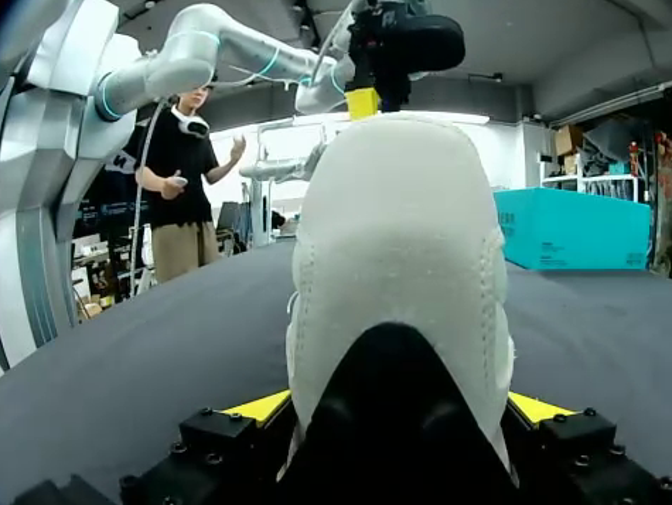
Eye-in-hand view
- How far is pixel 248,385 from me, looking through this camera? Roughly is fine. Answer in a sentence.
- From the lens, pixel 248,385 is about 16cm away.
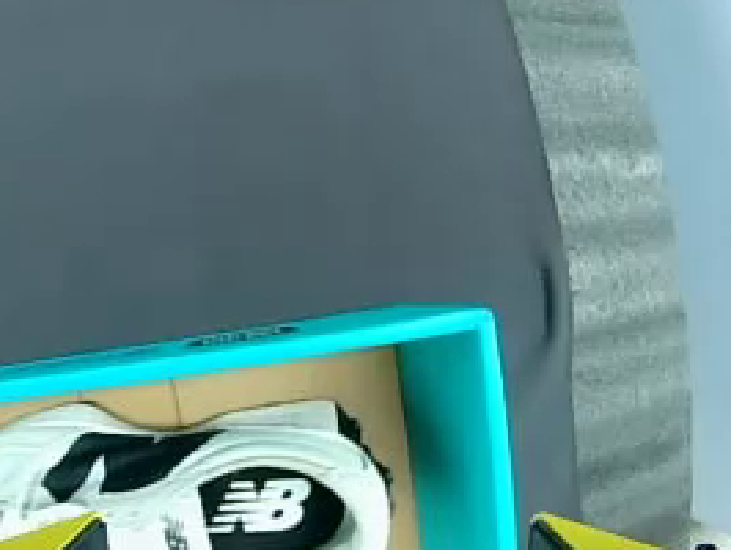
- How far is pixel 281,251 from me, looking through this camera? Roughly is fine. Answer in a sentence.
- From the lens, pixel 281,251 is about 37cm away.
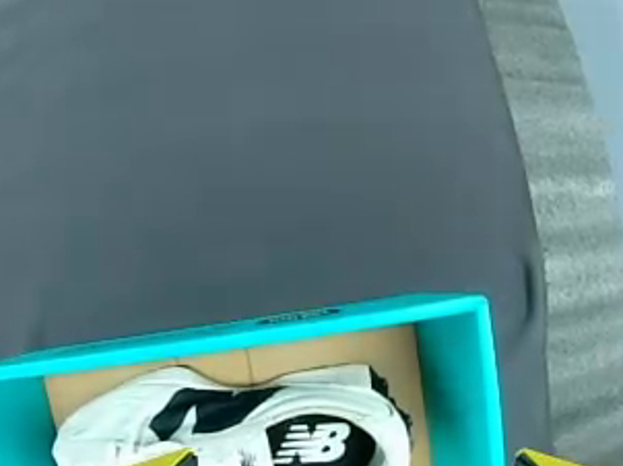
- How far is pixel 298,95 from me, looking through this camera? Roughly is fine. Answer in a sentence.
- From the lens, pixel 298,95 is about 39cm away.
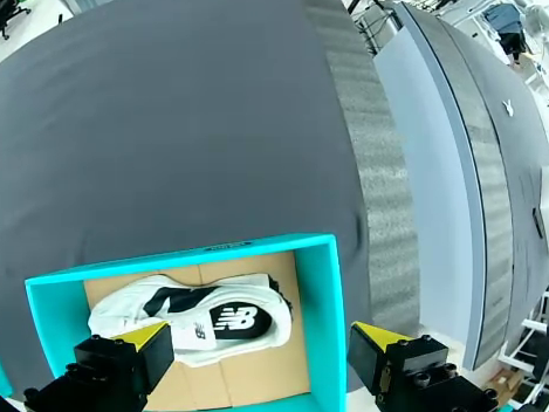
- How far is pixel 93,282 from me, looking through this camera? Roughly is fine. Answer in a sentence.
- From the lens, pixel 93,282 is about 30cm away.
